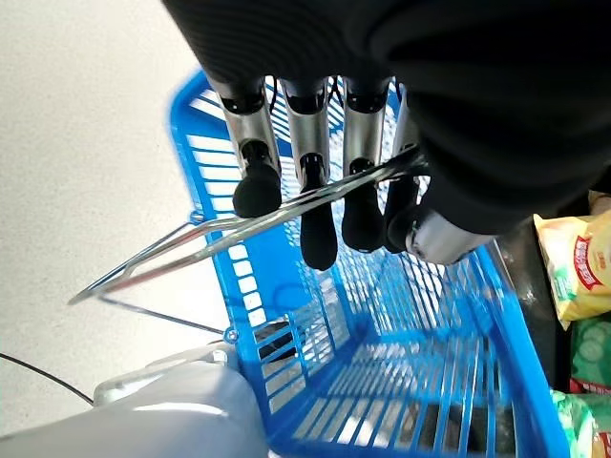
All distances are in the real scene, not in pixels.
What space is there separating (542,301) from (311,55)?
2.143ft

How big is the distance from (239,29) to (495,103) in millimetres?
51

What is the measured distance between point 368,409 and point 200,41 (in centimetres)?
30.6

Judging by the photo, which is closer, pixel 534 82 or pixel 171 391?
pixel 534 82

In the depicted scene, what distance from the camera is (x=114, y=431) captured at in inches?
6.24

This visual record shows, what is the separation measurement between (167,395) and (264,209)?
0.14 meters

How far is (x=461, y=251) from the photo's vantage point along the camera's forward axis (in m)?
0.09

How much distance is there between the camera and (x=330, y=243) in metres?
0.13

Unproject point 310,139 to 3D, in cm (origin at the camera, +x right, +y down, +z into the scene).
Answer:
(-0.1, -4.6, 12.8)

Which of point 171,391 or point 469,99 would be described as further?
point 171,391

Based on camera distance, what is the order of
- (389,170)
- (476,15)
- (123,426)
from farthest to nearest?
(123,426) → (389,170) → (476,15)

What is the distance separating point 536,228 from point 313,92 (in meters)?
0.63

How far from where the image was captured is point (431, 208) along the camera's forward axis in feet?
0.27

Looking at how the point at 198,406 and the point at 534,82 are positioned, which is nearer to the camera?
the point at 534,82

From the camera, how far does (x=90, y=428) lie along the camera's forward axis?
6.38 inches

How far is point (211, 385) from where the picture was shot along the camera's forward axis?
19.3cm

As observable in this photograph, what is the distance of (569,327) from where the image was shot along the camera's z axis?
528mm

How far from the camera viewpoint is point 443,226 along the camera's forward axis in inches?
3.31

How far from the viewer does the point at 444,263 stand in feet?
0.33

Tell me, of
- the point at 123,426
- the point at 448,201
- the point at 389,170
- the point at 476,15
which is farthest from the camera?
the point at 123,426

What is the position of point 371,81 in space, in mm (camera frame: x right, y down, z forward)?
(20, -55, 99)

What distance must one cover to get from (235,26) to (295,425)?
29.0 cm

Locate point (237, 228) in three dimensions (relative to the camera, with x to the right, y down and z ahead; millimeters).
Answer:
(-35, -8, 137)
